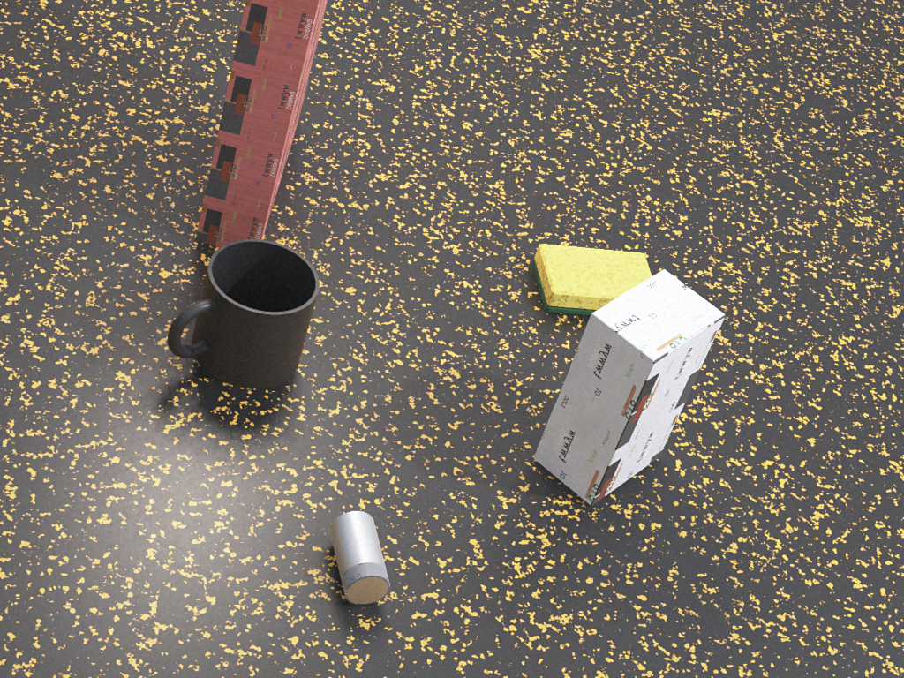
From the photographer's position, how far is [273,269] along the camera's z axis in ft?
5.021

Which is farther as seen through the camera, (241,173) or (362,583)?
(241,173)

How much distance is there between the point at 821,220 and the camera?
6.151 feet

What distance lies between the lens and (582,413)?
1470 mm

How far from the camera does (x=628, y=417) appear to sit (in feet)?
4.720

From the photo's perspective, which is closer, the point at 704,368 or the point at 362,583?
the point at 362,583

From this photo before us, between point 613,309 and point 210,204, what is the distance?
0.369 meters

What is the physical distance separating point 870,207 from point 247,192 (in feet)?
2.217

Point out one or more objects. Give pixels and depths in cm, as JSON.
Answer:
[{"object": "box", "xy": [628, 385], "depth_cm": 142.6}, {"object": "sponge", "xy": [585, 276], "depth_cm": 167.5}]

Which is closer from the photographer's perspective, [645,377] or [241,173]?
[645,377]

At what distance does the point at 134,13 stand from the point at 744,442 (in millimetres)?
720

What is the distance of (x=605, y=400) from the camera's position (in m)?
1.448

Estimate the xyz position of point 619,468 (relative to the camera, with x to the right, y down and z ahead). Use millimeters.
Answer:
(131, 101, 1496)

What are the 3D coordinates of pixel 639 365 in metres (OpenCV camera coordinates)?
(0.138, 0.019, 1.411)

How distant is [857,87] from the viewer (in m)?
2.079

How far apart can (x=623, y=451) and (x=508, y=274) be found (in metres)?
0.270

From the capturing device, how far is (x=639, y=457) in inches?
59.88

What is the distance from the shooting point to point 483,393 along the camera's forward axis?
5.144ft
